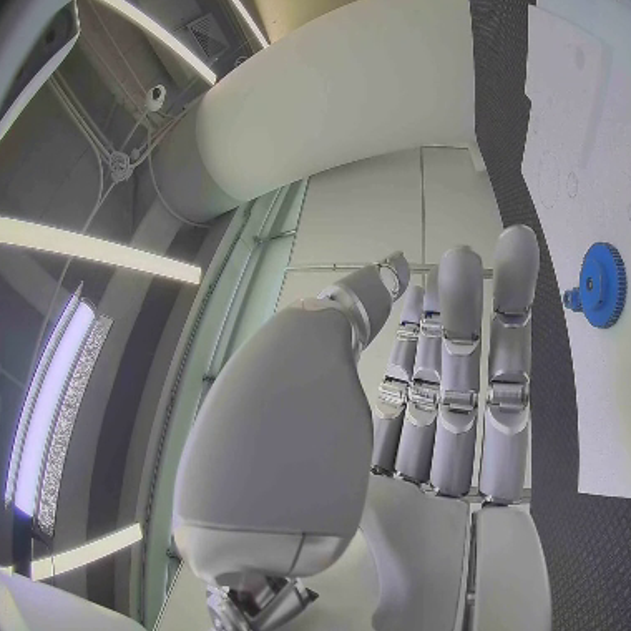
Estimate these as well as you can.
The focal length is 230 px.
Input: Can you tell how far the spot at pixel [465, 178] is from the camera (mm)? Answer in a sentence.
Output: The camera sees the spot at pixel [465, 178] at a depth of 1135 mm.
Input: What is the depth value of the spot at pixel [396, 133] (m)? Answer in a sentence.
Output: The spot at pixel [396, 133] has a depth from the camera of 1.070 m.
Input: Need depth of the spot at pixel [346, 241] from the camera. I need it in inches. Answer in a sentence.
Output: The depth of the spot at pixel [346, 241] is 53.0 in.
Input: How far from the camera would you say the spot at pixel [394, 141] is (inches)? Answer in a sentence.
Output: The estimated depth of the spot at pixel [394, 141] from the camera is 43.9 in.
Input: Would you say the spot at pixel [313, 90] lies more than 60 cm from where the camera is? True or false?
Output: True
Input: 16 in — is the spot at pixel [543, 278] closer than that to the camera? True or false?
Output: True
